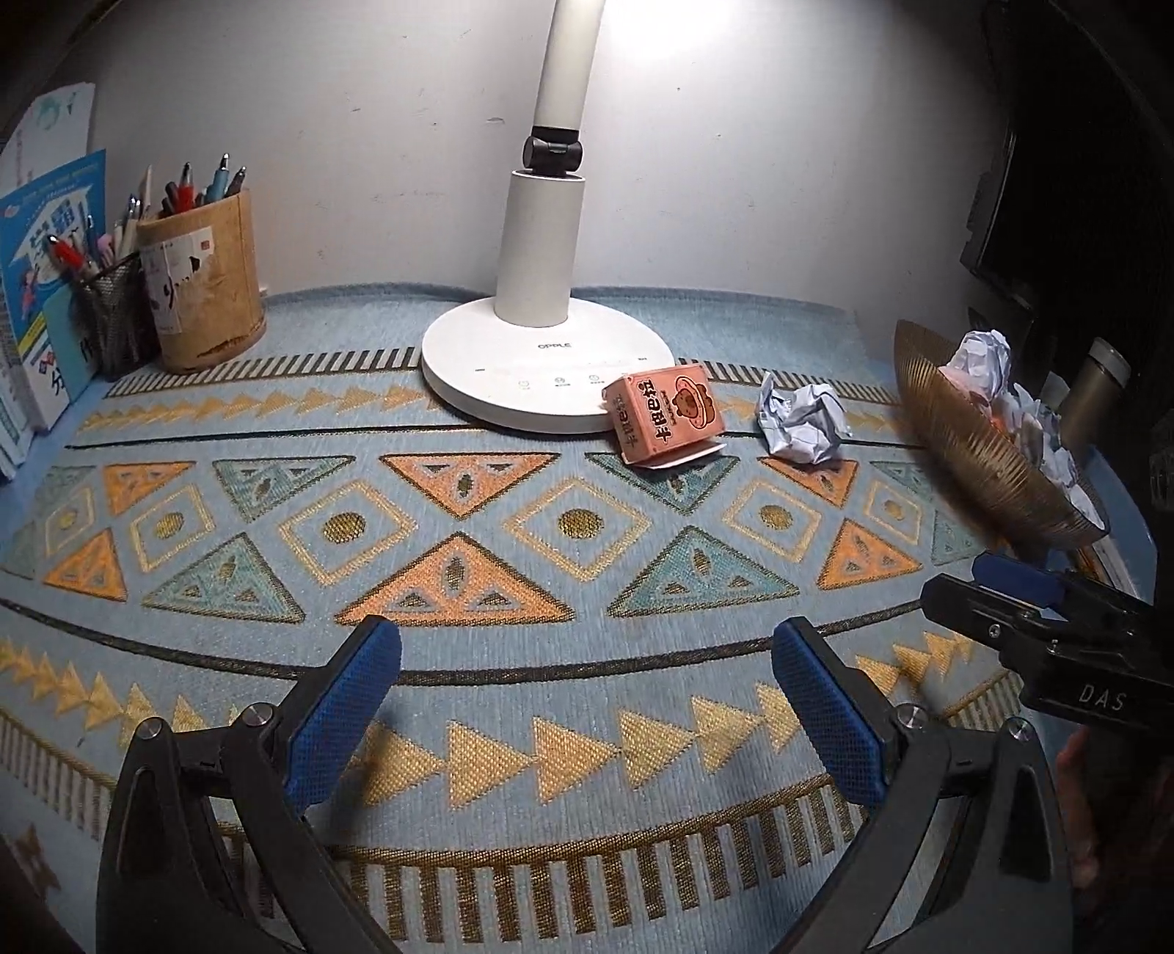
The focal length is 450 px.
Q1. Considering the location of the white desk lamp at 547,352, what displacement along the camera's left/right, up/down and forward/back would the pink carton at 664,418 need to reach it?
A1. 60 millimeters to the left, then 47 millimeters up, then 46 millimeters forward

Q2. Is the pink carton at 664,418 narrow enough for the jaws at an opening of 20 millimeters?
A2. no

